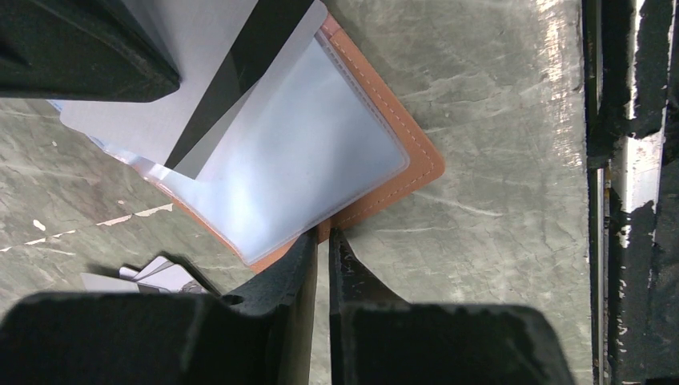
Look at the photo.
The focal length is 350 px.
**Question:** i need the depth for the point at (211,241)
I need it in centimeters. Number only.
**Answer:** 17

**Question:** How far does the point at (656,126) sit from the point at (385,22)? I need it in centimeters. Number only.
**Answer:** 9

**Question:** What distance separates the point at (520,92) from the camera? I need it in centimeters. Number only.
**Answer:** 11

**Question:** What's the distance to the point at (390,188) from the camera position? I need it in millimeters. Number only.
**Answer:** 134

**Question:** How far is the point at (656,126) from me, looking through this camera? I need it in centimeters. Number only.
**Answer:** 11

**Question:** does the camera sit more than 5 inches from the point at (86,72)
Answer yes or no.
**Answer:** No

